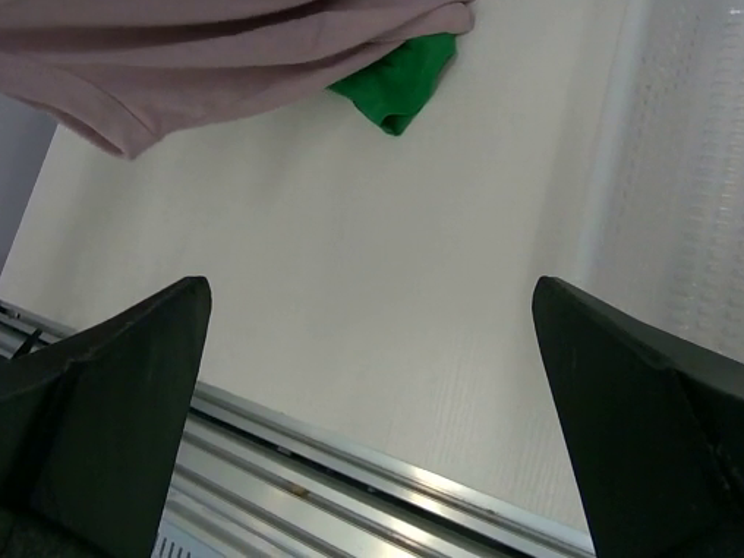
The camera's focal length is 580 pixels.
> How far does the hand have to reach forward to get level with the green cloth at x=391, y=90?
34.1cm
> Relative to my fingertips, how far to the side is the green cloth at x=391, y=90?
1.7cm to the right
